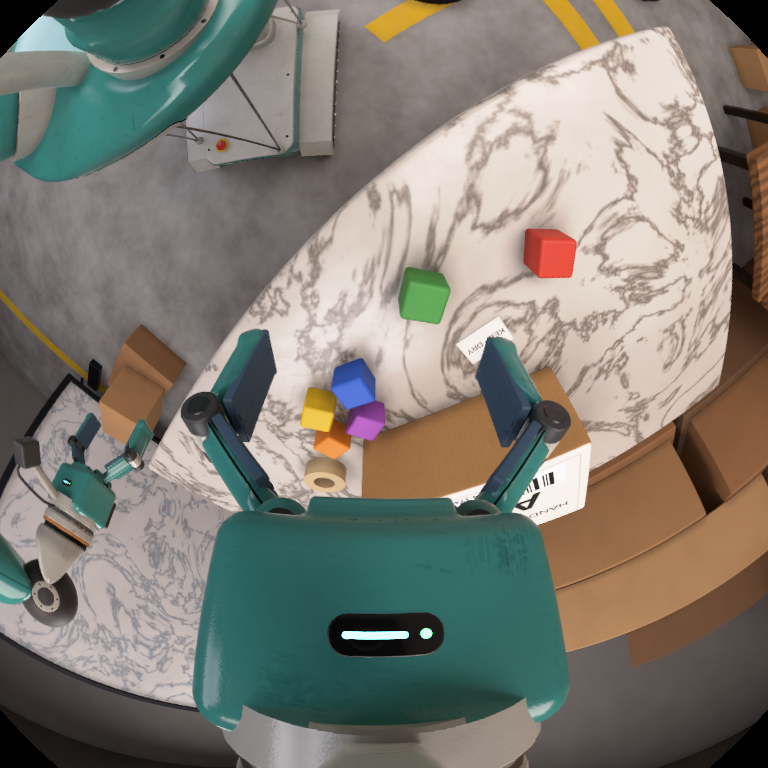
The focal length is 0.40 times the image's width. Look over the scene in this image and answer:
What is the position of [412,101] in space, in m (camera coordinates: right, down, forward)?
(0.096, -0.953, 0.706)

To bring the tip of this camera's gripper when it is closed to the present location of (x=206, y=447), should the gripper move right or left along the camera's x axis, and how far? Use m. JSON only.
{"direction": "left", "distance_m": 0.056}

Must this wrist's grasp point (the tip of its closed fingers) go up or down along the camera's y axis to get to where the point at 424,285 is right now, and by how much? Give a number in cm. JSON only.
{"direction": "up", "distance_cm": 11.4}

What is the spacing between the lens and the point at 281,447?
2.353 ft

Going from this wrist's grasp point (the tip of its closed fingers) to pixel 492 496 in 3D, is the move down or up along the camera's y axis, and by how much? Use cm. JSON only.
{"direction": "down", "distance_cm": 4.7}

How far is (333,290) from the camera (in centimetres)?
44.3

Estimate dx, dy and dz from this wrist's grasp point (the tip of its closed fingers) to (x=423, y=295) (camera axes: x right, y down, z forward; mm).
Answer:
(55, -103, 252)

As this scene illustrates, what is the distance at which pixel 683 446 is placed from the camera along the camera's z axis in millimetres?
1232

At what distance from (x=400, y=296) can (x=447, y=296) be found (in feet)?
0.239

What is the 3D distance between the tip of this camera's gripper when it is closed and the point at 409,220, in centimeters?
31.7

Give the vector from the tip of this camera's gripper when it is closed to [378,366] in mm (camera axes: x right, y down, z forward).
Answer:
(-7, -17, 411)

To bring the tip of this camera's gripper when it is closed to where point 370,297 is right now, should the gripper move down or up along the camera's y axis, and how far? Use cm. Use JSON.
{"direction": "up", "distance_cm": 11.9}

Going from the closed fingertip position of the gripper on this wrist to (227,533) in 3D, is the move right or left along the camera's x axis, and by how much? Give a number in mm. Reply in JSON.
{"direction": "left", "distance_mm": 28}

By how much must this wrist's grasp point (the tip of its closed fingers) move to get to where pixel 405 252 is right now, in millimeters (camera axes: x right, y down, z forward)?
(33, -173, 268)

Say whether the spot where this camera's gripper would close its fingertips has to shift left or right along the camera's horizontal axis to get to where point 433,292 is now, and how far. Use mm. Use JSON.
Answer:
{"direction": "right", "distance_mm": 68}

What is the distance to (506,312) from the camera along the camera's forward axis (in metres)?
0.470

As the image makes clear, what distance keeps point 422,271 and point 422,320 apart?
7.2cm

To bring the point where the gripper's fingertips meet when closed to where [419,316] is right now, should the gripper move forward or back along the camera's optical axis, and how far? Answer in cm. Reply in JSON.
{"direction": "forward", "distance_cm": 27.4}

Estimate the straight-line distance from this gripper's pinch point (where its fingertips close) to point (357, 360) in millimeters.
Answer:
393
